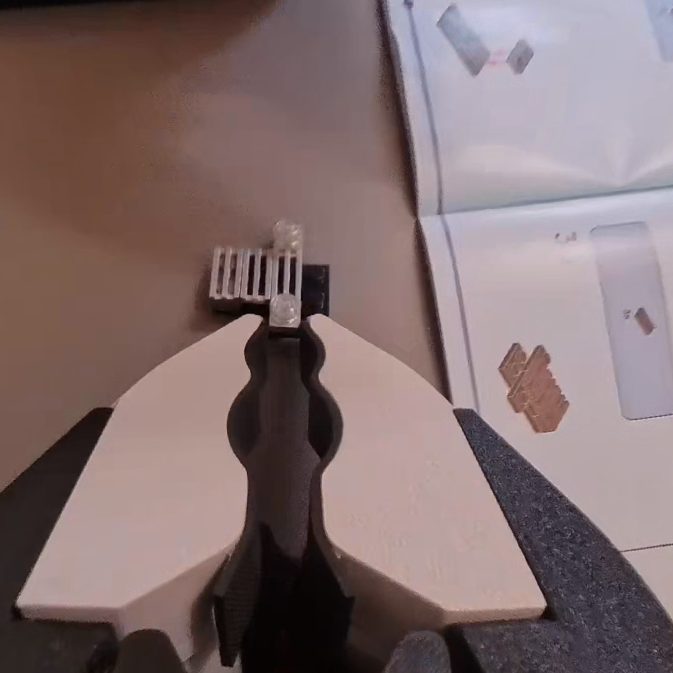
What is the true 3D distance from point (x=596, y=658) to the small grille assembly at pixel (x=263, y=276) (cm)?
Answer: Close to 11.2 centimetres.
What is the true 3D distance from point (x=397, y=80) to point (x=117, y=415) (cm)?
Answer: Close to 13.3 centimetres.
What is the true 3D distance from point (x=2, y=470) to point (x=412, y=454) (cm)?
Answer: Close to 11.7 centimetres.
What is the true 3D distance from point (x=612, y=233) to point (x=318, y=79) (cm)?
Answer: Close to 9.9 centimetres.
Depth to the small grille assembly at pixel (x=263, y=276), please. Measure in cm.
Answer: That's 14.6 centimetres.
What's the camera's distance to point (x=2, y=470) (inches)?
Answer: Its depth is about 5.4 inches.
